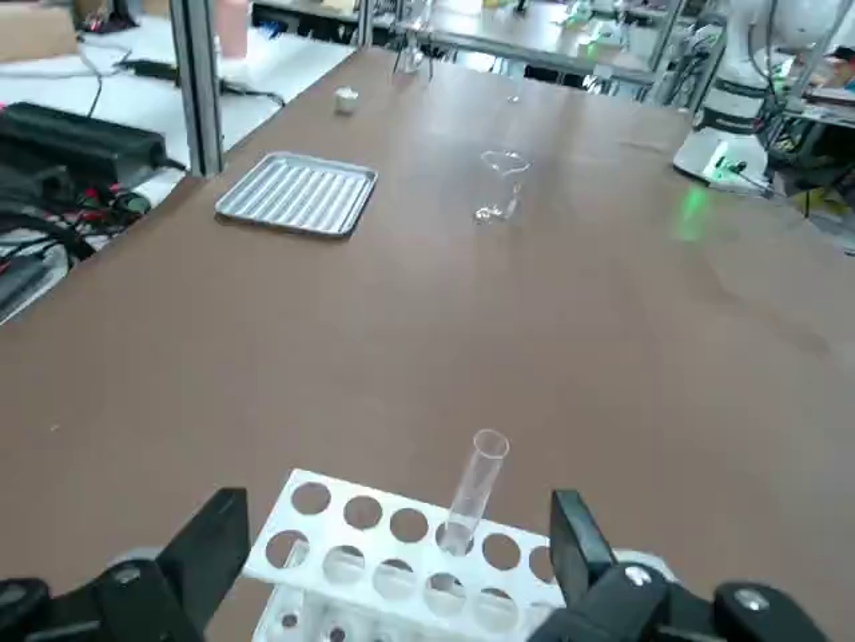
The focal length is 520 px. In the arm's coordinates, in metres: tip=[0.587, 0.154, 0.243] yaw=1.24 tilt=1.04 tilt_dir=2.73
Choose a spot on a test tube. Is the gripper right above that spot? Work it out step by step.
Test tube: at (490, 447)
Spot straight below the gripper: below the picture
Error right in the picture ≈ 0.049 m
Error up in the picture ≈ 0.086 m
Picture right, in the arm's axes = (cos(yaw), sin(yaw)) = (cos(1.24), sin(1.24)) = (0.325, 0.946)
Picture up, in the arm's axes = (-sin(yaw), cos(yaw)) = (-0.946, 0.325)
Move = error right × picture right + error up × picture up = 0.049 × (0.325, 0.946) + 0.086 × (-0.946, 0.325) = (-0.065, 0.074) m
New position = tip + move = (0.587, 0.154) + (-0.065, 0.074) = (0.522, 0.228) m
Distance to move = √((-0.065)² + 0.074²) = 0.098 m
Lined up (within 0.02 m)? 0.098 ≥ 0.02, so no
